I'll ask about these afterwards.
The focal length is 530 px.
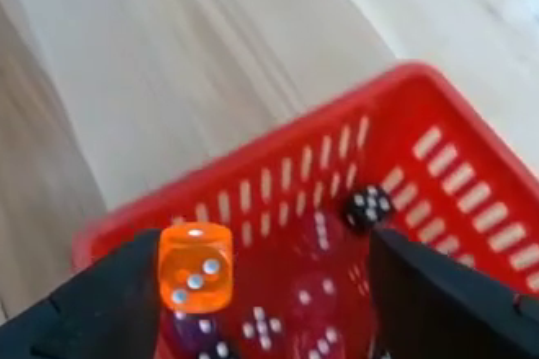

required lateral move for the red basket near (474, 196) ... right
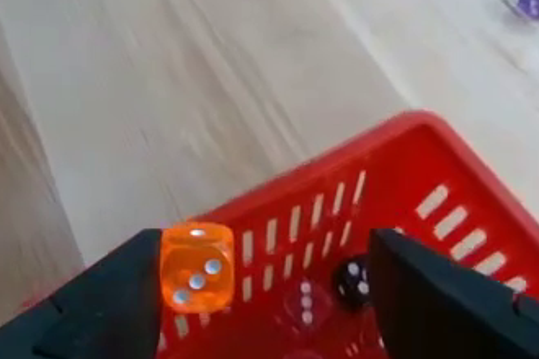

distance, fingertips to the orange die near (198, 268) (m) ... 0.019
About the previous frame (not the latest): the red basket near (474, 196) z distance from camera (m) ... 0.153
